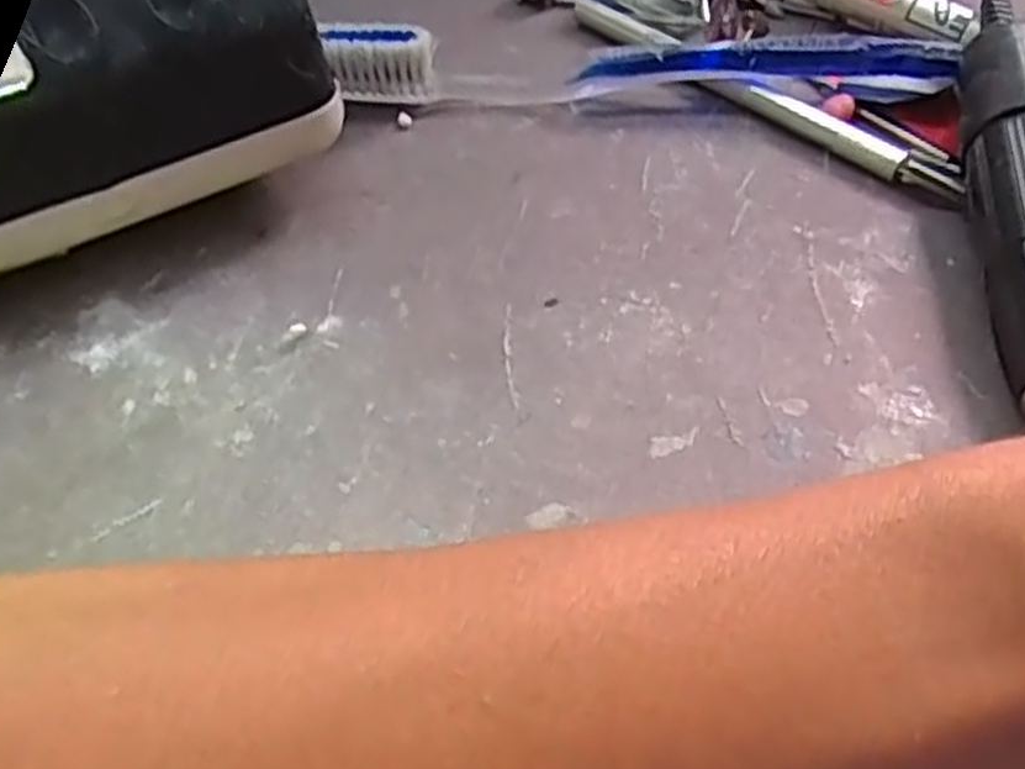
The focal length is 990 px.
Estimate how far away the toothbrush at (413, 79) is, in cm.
27.1
